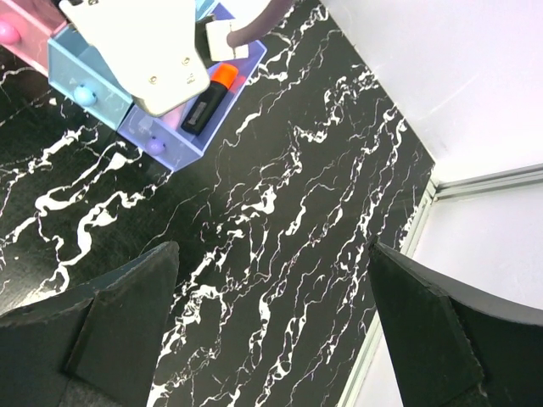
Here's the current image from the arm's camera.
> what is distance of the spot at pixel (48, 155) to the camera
12.3 in.
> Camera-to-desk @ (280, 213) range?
17.9 in or so.
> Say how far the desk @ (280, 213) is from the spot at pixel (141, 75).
Best guess: 12.2 in.
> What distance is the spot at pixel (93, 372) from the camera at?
It's 3.2 in away.
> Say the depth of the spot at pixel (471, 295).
The camera is 3.4 in from the spot at pixel (471, 295).
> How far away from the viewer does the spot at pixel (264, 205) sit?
The spot at pixel (264, 205) sits about 17.4 in away.
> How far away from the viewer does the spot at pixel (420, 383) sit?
Close to 3.8 in.
